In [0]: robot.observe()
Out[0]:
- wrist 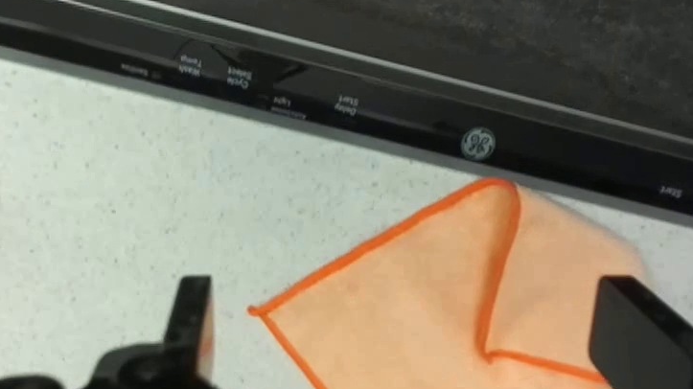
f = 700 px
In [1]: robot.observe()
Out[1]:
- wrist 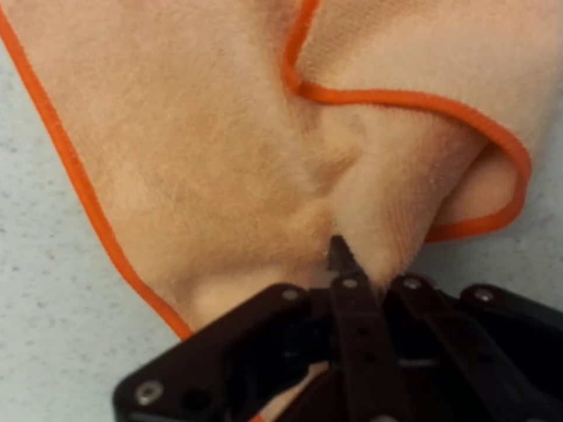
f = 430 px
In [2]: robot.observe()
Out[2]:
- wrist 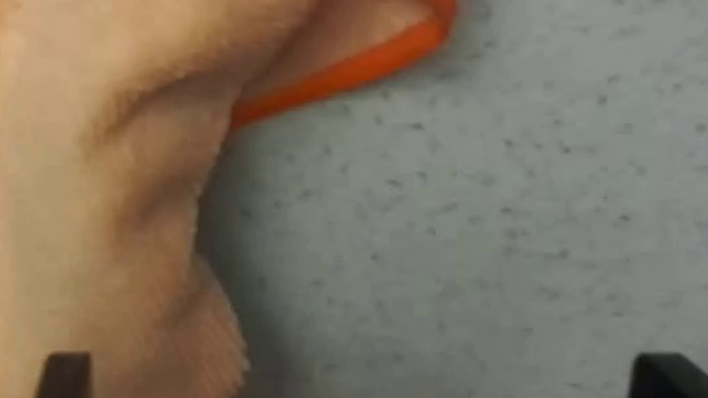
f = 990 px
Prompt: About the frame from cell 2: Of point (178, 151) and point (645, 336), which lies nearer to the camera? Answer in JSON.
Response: {"estimate": "point (178, 151)"}

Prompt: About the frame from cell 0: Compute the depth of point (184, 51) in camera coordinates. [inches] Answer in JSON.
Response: {"estimate_in": 16.7}

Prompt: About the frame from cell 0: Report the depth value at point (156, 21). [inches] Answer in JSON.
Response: {"estimate_in": 16.9}

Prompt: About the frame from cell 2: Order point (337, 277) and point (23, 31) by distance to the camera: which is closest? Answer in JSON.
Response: {"estimate": "point (23, 31)"}

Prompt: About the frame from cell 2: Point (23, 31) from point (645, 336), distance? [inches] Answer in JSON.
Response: {"estimate_in": 6.2}

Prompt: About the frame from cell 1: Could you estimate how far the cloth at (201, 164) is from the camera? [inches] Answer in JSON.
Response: {"estimate_in": 6.3}

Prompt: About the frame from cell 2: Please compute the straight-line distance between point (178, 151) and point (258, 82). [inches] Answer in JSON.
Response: {"estimate_in": 1.2}

